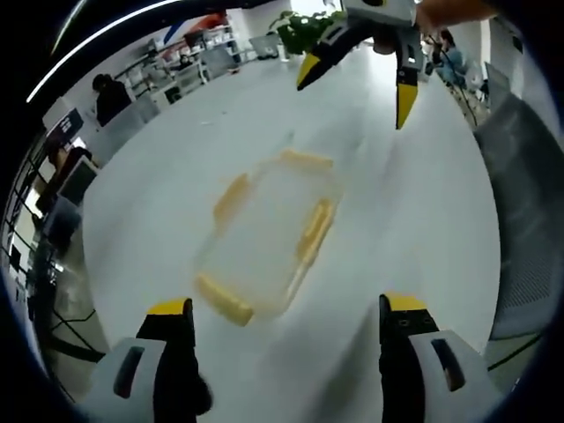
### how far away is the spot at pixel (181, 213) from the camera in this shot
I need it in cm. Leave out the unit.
22.8

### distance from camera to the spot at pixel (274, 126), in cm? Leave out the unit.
31.1

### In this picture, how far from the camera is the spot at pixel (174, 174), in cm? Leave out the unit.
28.9

